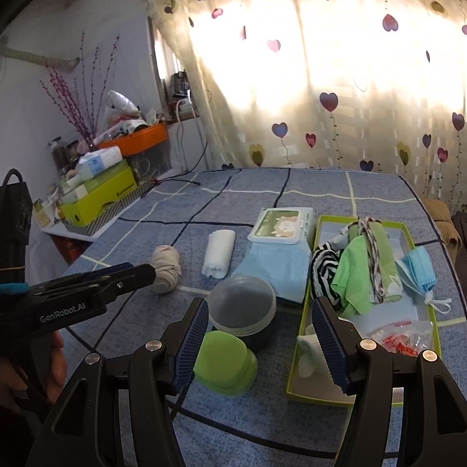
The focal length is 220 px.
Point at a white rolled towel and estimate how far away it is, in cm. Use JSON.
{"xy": [220, 253], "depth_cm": 32.8}
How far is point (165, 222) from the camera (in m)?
0.474
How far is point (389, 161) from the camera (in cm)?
58.3
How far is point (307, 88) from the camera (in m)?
0.540
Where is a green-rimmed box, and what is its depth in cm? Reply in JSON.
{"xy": [396, 236], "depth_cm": 32.7}
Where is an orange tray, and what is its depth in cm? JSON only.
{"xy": [137, 142], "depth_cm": 63.8}
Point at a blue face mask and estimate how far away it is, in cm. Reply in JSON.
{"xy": [417, 269], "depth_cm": 21.8}
